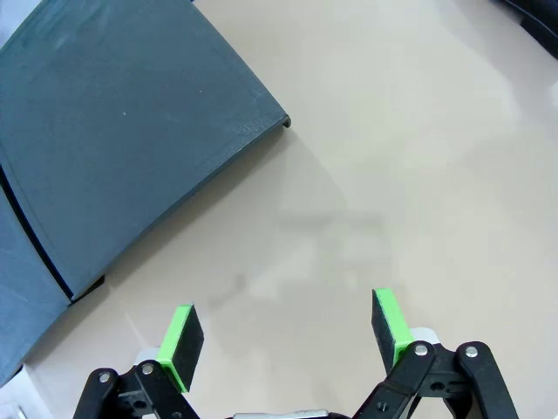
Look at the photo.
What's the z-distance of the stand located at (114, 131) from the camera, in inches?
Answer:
7.7 in
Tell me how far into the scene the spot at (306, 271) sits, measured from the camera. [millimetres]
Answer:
241 mm
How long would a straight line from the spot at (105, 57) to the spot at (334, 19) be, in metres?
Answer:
0.204 m
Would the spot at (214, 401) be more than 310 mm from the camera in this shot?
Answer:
no
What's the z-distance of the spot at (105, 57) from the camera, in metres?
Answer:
0.188 m
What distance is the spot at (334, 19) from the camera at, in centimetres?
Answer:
25.7 cm
